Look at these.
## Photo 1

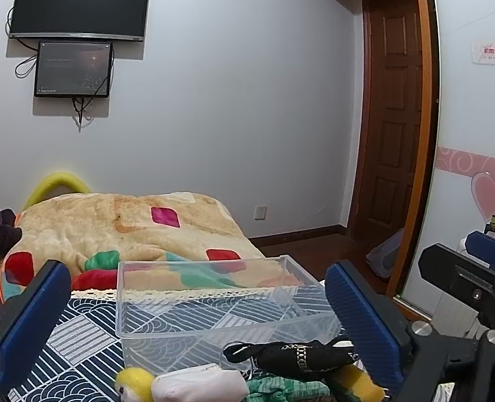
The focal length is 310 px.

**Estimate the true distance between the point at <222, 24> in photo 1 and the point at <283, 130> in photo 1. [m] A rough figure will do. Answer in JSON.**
{"answer_m": 0.8}

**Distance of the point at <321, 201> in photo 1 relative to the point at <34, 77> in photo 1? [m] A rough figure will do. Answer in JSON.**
{"answer_m": 2.1}

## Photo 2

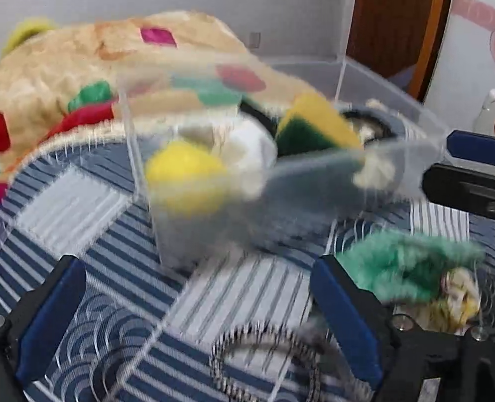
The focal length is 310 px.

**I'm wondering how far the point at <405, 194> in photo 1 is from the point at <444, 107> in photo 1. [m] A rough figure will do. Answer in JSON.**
{"answer_m": 0.9}

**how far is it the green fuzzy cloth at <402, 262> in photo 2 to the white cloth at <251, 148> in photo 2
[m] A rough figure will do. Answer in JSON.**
{"answer_m": 0.1}

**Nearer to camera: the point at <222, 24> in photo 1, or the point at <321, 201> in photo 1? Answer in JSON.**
{"answer": "point at <222, 24> in photo 1"}

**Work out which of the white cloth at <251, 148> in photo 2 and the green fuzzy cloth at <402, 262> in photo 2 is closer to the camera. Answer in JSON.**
{"answer": "green fuzzy cloth"}

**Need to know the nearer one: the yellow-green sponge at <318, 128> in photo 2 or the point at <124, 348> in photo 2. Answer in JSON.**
{"answer": "point at <124, 348> in photo 2"}

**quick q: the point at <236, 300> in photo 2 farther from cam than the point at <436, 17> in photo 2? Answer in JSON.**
{"answer": false}

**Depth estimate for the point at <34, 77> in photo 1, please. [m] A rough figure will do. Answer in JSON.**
{"answer_m": 1.2}

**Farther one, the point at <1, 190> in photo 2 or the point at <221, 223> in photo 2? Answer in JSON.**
{"answer": "point at <1, 190> in photo 2"}

